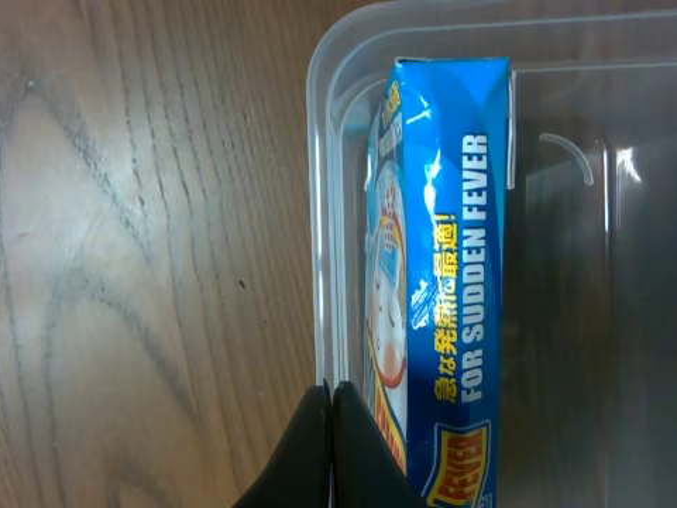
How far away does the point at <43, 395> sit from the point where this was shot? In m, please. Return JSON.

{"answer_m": 0.222}

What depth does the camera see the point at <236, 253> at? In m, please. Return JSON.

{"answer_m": 0.212}

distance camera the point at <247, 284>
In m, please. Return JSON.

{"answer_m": 0.213}

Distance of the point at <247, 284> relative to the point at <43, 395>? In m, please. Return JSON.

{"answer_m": 0.118}

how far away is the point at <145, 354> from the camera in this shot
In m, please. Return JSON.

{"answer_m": 0.218}

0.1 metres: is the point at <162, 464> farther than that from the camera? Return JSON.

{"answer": true}

